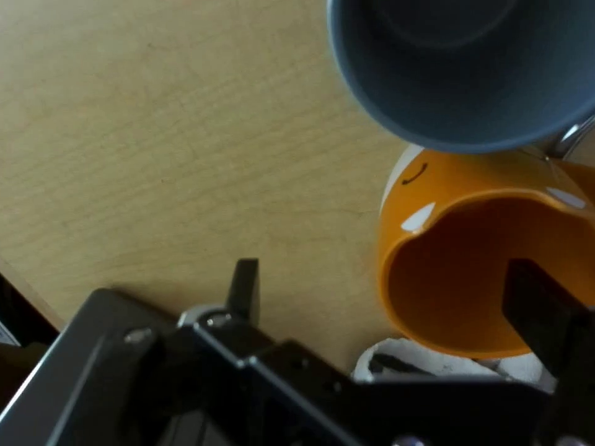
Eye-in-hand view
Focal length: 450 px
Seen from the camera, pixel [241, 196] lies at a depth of 27 centimetres.
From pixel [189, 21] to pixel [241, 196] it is 10 centimetres.
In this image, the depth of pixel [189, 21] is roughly 21 centimetres.
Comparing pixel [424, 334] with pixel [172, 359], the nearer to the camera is pixel [172, 359].
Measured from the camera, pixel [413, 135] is 15 centimetres away.
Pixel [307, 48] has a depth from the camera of 22 centimetres.
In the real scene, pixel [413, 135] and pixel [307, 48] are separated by 9 centimetres, point to point.
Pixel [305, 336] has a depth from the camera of 33 centimetres.
